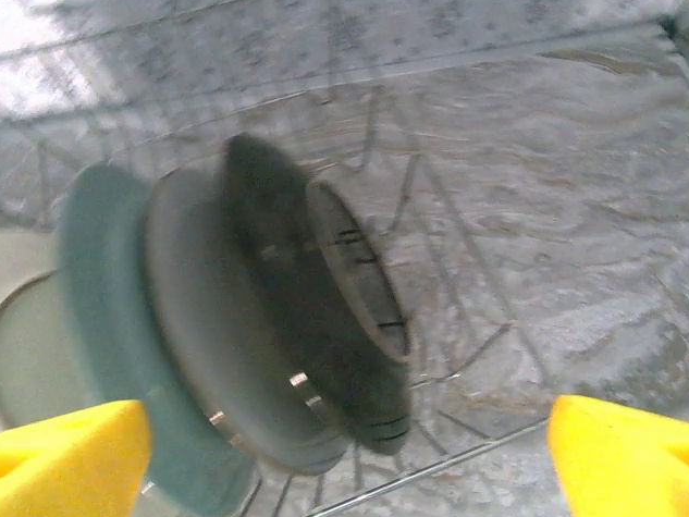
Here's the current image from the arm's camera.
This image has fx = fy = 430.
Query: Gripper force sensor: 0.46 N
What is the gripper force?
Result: 0.46 N
Query: Work out how far the black plate at 284,269 is from the camera's viewpoint.
Result: 201 mm
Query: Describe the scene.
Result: Several round dishes in teal, grey and dark tones stand on edge in a metal wire rack. The rack sits on a grey, marble-patterned surface, and two yellow gripper fingers reach in from the lower corners.
Query: Quick one: depth of the grey plate at 197,312?
Result: 198 mm
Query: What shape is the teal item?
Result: The teal item is round and fairly flat, like a disc seen at an angle.
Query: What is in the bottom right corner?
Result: A yellow gripper finger
